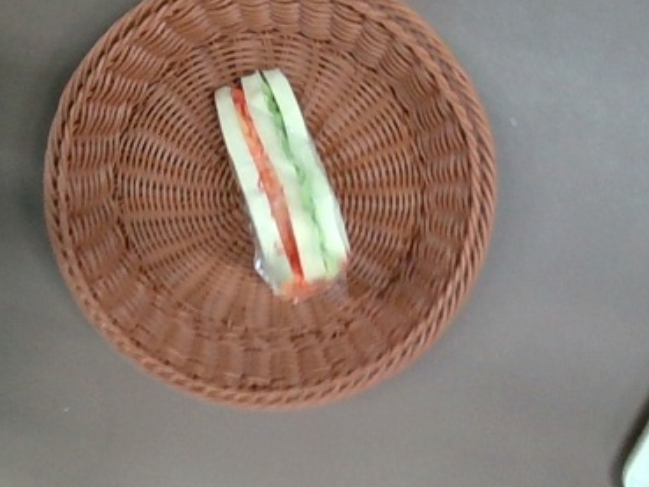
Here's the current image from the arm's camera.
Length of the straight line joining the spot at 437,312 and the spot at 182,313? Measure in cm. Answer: 18.5 centimetres
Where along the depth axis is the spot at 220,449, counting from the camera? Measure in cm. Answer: 55.2 centimetres
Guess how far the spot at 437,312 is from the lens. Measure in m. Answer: 0.469 metres
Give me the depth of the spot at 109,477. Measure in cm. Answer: 55.3 centimetres
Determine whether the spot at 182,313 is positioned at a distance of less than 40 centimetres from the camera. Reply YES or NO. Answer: NO
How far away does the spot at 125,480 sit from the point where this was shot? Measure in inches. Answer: 21.9 inches
